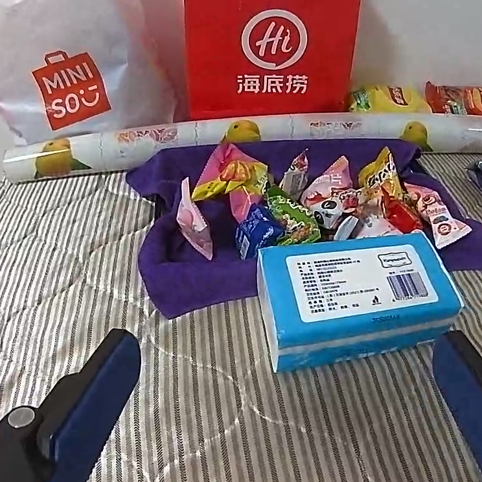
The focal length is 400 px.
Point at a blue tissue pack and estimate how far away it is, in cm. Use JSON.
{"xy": [358, 300], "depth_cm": 29.4}
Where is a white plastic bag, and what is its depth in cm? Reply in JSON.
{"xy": [59, 48], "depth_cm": 38.5}
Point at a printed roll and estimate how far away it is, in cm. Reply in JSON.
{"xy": [283, 128], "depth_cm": 50.4}
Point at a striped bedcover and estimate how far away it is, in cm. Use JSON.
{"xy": [67, 267], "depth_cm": 36.9}
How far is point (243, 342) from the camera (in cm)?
32.7
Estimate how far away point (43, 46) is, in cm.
37.6
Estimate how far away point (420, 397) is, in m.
0.29
